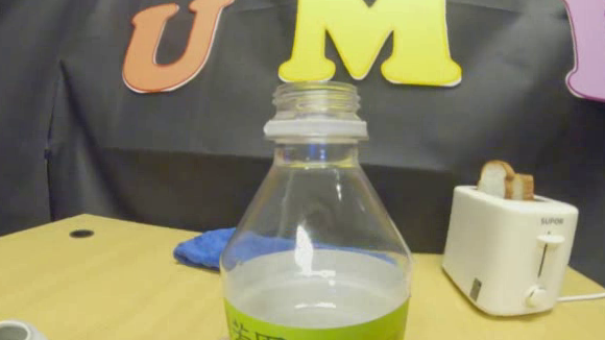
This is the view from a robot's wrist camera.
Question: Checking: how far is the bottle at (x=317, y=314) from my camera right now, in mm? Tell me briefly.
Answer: Around 86 mm.

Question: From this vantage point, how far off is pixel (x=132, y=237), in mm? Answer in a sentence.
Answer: I'd say 641 mm.

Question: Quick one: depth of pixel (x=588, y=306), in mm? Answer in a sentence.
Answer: I'd estimate 304 mm.

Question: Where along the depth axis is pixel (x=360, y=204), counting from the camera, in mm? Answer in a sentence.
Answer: It's 103 mm away.

